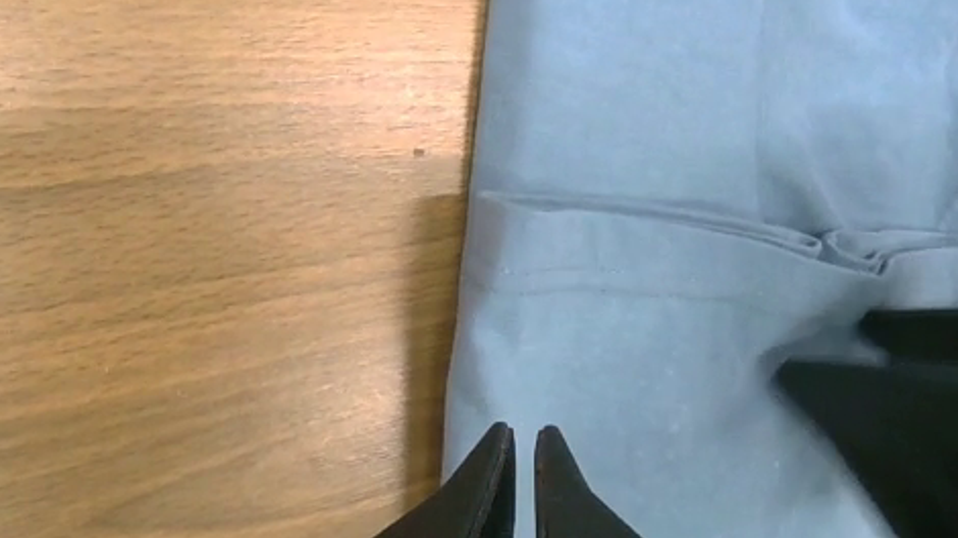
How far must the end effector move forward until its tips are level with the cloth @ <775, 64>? 16.1cm
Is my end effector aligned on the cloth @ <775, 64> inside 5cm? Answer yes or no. no
